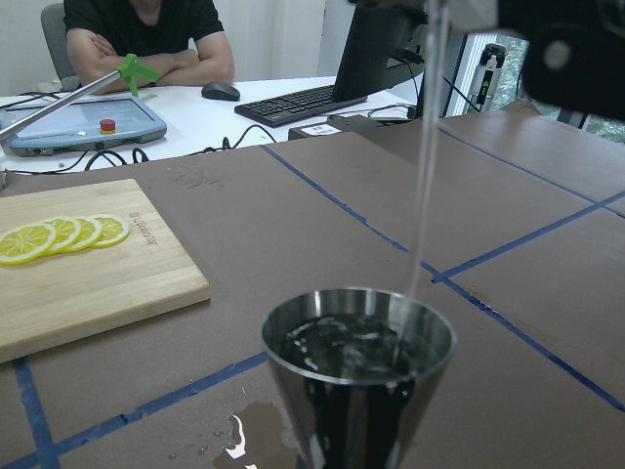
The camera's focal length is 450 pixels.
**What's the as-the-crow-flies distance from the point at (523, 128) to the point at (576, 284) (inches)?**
24.7

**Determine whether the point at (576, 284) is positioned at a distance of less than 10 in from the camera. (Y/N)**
N

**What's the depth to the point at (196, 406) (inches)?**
13.1

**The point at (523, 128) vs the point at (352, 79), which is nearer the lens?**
point at (352, 79)

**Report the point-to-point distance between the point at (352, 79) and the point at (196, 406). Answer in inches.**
29.0

